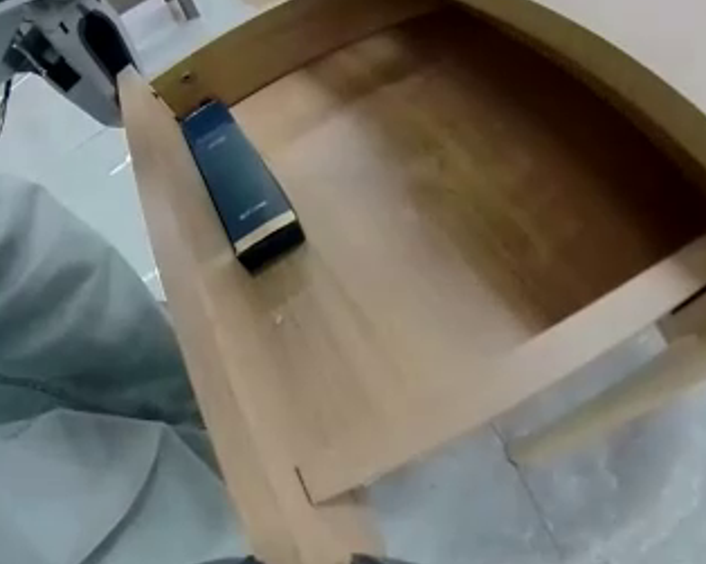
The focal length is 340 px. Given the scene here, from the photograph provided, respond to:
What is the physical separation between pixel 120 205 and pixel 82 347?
0.745 m

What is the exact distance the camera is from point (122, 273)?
257 mm

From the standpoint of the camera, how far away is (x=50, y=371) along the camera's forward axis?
183 mm

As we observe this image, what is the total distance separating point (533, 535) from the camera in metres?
0.361

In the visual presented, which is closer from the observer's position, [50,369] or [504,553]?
[50,369]

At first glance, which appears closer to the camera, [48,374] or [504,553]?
[48,374]

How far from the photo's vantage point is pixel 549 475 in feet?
1.322

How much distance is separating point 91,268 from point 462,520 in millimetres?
511

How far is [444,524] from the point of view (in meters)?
0.379

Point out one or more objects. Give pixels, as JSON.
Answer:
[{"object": "book", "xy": [241, 180]}]

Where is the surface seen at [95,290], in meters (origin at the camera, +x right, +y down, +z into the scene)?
(-0.191, -0.005, 0.220)

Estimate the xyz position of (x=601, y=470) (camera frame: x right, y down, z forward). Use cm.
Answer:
(37.9, 24.4, 39.9)

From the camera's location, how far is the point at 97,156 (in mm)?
943

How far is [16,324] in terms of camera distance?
157 mm

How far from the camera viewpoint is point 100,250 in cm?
23.3

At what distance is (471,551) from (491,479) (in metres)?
0.104

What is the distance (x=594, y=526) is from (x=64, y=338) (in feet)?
2.160

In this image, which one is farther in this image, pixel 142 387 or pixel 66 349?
pixel 142 387
